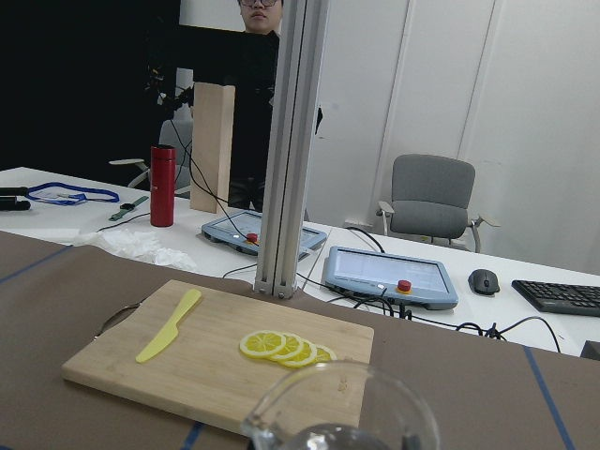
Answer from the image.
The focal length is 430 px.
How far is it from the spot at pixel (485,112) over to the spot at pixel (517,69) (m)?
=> Looks like 0.256 m.
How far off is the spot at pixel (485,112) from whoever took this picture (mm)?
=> It's 2343 mm away.
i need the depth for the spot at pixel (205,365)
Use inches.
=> It's about 20.1 in away.
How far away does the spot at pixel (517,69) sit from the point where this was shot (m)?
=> The camera is 2.250 m from the spot at pixel (517,69).
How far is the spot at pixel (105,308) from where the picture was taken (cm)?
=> Approximately 62.5 cm.
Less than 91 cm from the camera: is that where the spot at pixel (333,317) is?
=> Yes.
